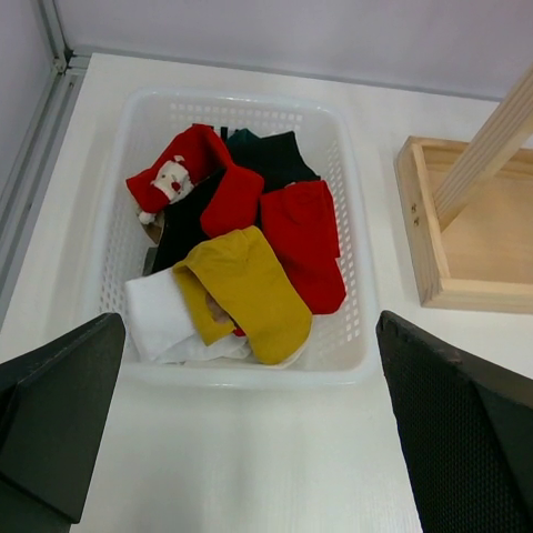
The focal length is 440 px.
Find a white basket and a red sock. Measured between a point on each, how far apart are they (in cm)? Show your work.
White basket: at (340, 354), depth ≈ 42.1 cm
Red sock: at (197, 152), depth ≈ 45.9 cm
Offset in the image plane ≈ 25.1 cm
Depth offset = 45.9 − 42.1 = 3.8 cm
Total distance = √(offset in the image plane² + depth offset²) = √(25.1² + 3.8²) = 25.4 cm
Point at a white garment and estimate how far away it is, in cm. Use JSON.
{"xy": [160, 324], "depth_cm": 41.7}
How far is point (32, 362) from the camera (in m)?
0.10
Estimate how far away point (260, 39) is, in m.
0.69
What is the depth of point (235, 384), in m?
0.36
